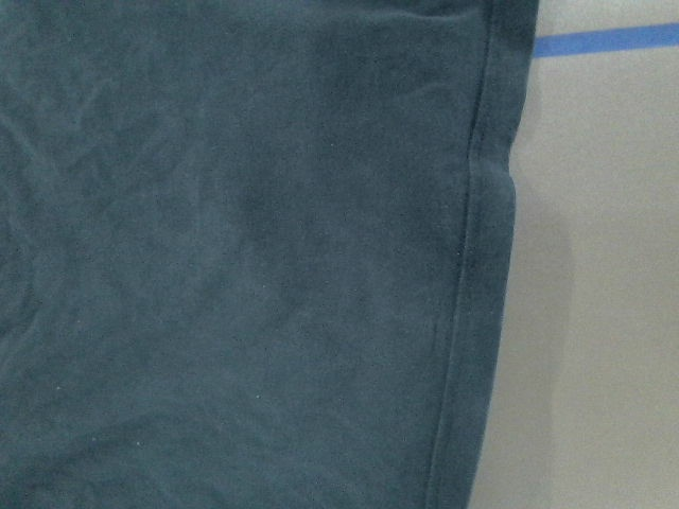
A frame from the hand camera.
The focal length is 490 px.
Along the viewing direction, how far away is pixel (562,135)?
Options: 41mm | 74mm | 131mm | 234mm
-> 234mm
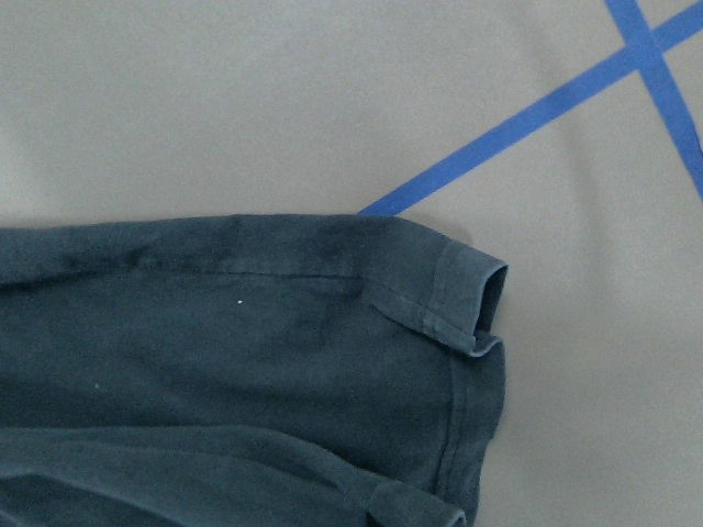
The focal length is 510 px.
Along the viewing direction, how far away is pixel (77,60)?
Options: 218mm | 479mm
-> 218mm
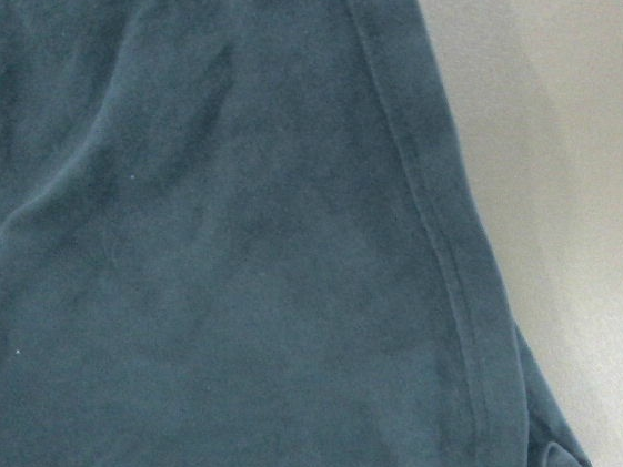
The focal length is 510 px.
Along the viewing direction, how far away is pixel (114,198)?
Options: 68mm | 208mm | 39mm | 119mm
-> 208mm
